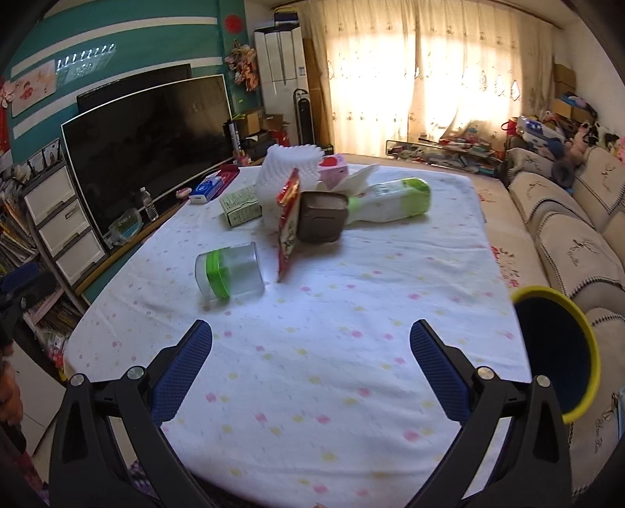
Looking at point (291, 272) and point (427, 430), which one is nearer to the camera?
point (427, 430)

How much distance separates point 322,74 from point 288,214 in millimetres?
2958

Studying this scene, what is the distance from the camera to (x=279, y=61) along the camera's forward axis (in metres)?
1.929

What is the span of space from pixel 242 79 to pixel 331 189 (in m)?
2.416

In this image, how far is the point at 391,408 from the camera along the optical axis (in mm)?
154

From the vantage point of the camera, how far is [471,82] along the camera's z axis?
159.3 cm

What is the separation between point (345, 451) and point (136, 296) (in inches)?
12.94

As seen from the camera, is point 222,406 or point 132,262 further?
point 132,262

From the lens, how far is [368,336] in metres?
0.211

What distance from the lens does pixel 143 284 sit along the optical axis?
0.302 m

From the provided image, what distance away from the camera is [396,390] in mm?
166

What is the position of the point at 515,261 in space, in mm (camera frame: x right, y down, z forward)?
(1074, 28, 922)

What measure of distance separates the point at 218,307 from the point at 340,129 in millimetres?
2926

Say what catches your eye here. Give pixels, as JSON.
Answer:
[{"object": "clear jar", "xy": [229, 270]}, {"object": "yellow-rimmed bin", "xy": [555, 352]}]

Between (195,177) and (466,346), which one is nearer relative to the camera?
(466,346)

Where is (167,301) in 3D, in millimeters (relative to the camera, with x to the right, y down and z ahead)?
(-186, 59, 271)

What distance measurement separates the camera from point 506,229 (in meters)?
1.132

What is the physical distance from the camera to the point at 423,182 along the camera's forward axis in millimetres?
330
